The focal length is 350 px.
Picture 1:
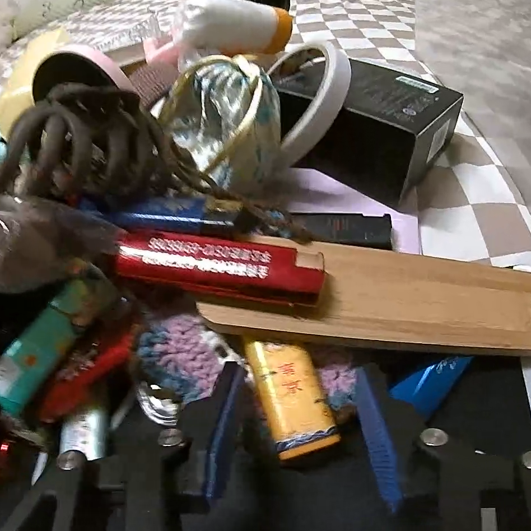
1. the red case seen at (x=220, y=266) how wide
About 0.020 m.
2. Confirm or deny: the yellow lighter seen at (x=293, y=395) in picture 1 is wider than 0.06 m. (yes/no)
No.
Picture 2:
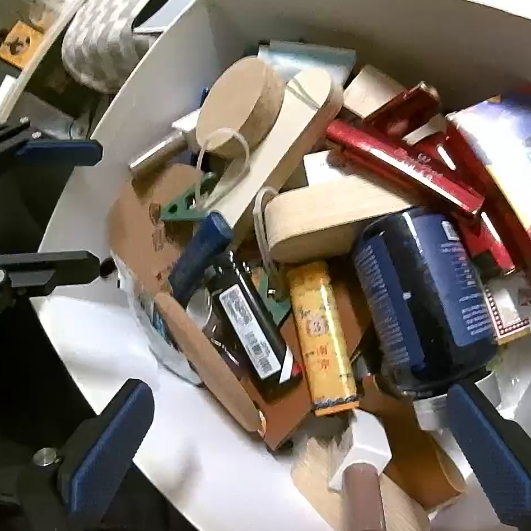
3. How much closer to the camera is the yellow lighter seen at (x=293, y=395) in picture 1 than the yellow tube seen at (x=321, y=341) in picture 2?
0.051 m.
